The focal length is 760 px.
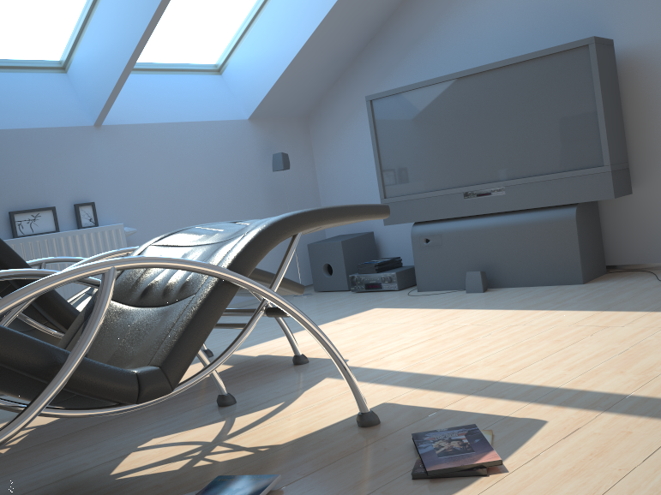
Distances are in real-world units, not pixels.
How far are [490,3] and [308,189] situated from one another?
2245 millimetres

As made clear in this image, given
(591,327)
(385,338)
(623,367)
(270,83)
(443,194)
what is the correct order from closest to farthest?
(623,367) < (591,327) < (385,338) < (443,194) < (270,83)

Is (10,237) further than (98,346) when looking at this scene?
Yes

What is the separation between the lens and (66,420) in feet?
10.2

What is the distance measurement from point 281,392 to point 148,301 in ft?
2.88

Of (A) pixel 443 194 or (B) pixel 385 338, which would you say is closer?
(B) pixel 385 338

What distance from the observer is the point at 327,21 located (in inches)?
219

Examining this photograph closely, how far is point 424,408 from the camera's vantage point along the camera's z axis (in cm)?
252

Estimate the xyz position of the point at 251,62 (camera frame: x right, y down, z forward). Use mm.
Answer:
(-636, -1488, 6134)

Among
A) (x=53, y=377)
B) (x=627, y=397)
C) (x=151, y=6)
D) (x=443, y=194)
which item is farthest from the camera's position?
(x=443, y=194)

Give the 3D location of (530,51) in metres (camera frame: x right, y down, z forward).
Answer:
(1.35, -1.32, 5.16)

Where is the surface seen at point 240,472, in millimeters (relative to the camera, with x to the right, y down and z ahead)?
(-258, 645, 2173)

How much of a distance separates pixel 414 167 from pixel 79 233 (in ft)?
7.63

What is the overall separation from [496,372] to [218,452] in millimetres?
1094

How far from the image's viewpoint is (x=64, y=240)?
16.3 feet

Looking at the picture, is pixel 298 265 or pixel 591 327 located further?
pixel 298 265

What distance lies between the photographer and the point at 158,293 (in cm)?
235

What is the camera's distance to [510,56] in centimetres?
527

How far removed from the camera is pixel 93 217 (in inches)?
205

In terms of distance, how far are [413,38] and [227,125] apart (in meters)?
1.62

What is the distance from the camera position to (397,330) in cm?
402

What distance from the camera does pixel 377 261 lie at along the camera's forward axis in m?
5.83

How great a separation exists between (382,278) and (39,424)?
306cm
